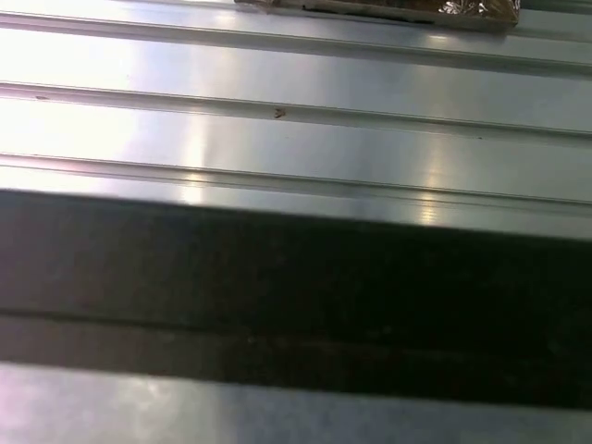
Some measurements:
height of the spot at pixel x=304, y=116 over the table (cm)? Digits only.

0.0

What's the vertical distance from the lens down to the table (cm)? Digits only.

19.9

